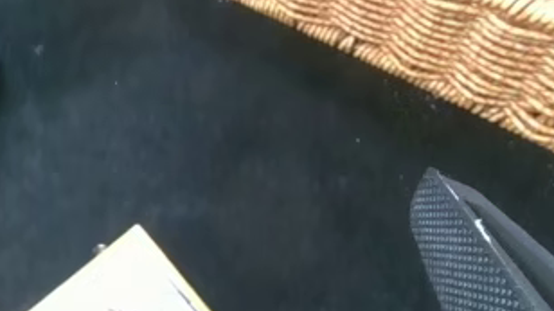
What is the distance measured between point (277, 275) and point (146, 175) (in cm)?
7.5

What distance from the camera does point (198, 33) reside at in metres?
0.297

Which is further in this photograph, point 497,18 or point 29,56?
point 29,56

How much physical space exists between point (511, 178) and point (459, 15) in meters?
0.070

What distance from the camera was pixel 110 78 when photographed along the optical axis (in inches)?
11.34

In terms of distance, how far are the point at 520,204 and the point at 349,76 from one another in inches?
3.48

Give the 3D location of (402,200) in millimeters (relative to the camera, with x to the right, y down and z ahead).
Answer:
(49, 19, 252)

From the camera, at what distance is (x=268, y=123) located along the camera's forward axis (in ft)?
0.891

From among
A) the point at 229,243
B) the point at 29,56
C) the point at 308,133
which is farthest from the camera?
the point at 29,56

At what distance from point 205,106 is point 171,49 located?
3.9 cm

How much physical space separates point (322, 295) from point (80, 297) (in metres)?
0.097

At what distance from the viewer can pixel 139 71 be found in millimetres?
289

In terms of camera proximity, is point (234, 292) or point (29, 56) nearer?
point (234, 292)

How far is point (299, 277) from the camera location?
0.238m

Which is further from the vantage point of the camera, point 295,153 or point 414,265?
point 295,153

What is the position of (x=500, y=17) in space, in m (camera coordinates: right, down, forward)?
(0.072, -0.045, 0.218)

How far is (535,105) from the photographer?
245 mm

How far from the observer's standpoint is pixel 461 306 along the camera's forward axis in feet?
0.371

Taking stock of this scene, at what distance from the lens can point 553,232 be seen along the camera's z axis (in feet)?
0.800

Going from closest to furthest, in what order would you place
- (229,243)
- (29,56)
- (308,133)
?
1. (229,243)
2. (308,133)
3. (29,56)

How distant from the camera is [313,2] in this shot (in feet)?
0.900

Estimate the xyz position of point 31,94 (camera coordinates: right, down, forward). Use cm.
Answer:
(-12.5, -3.2, 28.6)

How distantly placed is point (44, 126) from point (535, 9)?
20.8 cm
